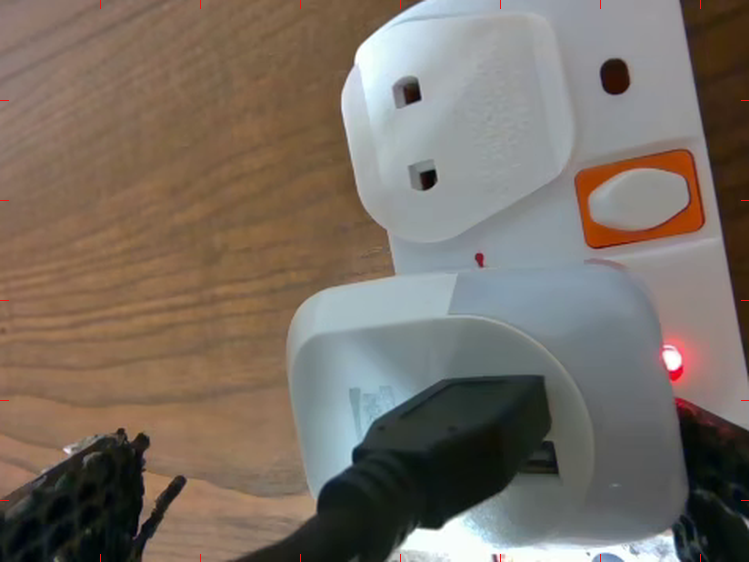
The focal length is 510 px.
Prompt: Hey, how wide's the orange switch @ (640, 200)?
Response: About 2.1 cm

